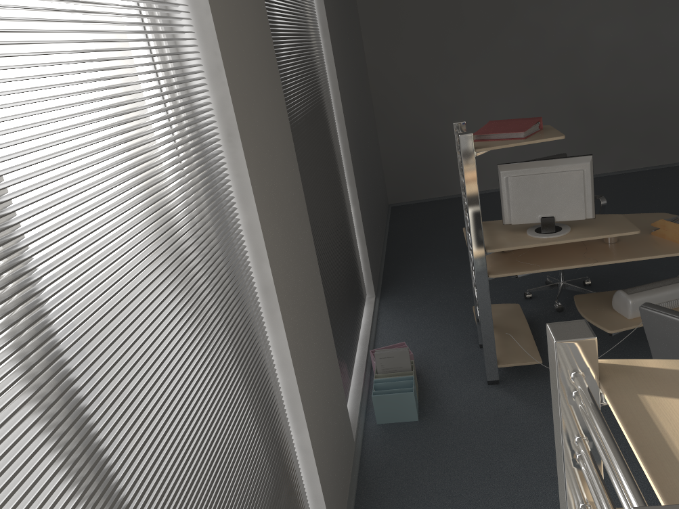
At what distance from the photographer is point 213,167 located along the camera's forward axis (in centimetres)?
194

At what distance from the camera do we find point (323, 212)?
3690 mm

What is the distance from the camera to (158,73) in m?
1.86

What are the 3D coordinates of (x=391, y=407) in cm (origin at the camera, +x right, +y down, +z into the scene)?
(30, 89, 351)

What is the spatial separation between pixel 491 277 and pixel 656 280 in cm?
192

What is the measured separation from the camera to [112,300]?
49.2 inches

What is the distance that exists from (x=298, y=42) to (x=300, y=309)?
1.87 metres

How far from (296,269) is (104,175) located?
133 cm

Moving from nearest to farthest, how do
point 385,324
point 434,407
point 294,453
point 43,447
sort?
point 43,447
point 294,453
point 434,407
point 385,324

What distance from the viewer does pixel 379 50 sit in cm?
746

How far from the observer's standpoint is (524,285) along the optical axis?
5.00 meters

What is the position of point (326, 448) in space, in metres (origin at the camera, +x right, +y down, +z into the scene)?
(-0.06, 0.86, 2.67)

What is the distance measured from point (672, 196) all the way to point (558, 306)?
2966mm

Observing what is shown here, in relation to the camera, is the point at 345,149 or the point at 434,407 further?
the point at 345,149

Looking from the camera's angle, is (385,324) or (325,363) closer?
(325,363)

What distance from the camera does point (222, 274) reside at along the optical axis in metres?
1.86

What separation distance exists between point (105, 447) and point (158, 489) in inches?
9.0

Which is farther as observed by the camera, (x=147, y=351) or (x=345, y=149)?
(x=345, y=149)

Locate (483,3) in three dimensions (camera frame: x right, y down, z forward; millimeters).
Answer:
(1709, -2987, 7140)

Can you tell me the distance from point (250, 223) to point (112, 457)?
1077 millimetres

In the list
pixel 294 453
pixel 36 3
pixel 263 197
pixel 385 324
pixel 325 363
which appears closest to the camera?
pixel 36 3

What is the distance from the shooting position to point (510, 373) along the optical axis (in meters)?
3.80

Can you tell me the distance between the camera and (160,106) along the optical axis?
186 cm
